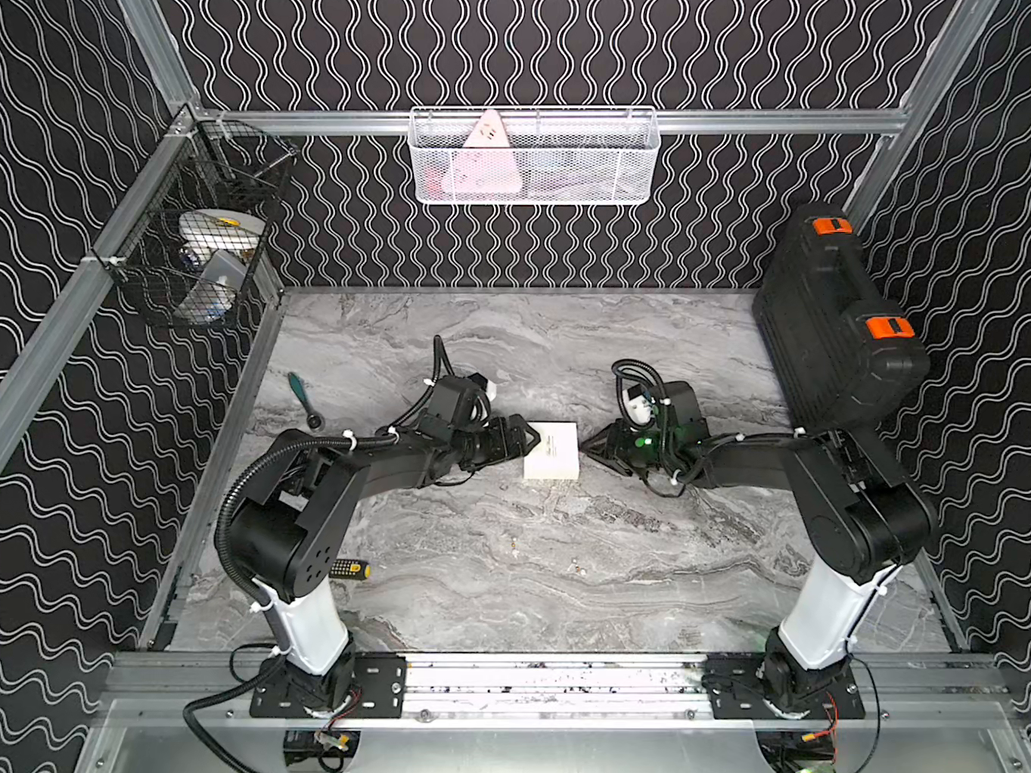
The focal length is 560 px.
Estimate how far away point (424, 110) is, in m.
0.961
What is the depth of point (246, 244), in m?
0.833
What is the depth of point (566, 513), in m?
0.921
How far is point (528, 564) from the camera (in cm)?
87.0
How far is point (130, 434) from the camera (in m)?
0.809
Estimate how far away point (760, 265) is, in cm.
122.0
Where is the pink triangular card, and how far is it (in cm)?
(491, 162), 87.8 cm
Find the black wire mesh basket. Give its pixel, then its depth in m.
(195, 249), 0.839 m
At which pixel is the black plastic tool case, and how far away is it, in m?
(817, 308), 0.922 m
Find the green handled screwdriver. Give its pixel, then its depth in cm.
(298, 388), 106.0 cm
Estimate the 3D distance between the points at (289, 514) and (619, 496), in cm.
59.1
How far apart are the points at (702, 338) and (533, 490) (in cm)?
48.0
